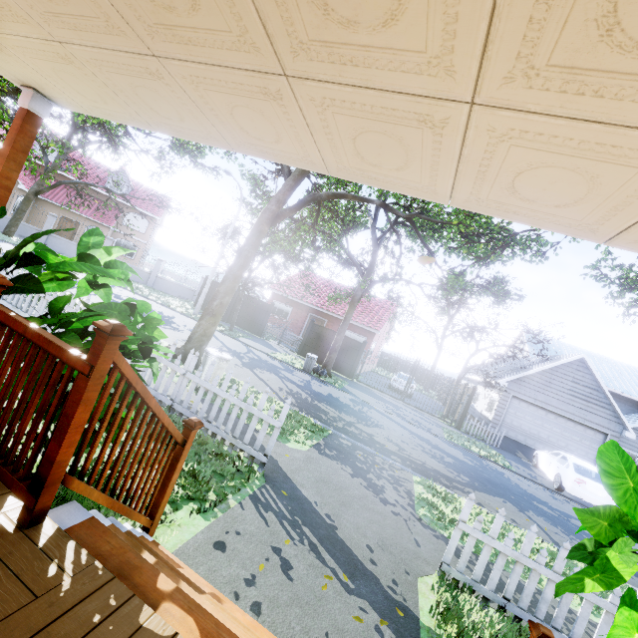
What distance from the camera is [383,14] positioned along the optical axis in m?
1.23

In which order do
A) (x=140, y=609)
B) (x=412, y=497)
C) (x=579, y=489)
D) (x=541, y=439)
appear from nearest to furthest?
(x=140, y=609) < (x=412, y=497) < (x=579, y=489) < (x=541, y=439)

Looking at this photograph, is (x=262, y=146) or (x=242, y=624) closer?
(x=242, y=624)

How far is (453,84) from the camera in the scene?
1.40 metres

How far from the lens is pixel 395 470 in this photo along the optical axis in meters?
7.88

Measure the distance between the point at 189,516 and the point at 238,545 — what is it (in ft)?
1.95

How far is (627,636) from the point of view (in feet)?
5.10

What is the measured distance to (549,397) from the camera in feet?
61.3

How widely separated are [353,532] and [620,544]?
130 inches

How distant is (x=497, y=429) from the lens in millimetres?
19172

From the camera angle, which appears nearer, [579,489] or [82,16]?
[82,16]

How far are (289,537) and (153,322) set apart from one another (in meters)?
2.95

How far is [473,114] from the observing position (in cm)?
151

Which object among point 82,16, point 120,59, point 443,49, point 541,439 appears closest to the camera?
point 443,49

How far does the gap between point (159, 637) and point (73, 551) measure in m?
0.65

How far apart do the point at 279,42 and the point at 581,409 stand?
2343 centimetres

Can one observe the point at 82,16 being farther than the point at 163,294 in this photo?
No

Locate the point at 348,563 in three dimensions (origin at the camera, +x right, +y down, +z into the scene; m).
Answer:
(0.34, 2.85, 3.71)

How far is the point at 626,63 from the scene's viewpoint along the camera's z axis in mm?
1063

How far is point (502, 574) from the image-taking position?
16.3ft

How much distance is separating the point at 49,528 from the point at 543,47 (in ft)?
10.4

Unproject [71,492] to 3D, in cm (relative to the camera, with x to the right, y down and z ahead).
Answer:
(-236, 166, 304)

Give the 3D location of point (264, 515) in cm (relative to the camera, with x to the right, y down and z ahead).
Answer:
(-67, 242, 393)
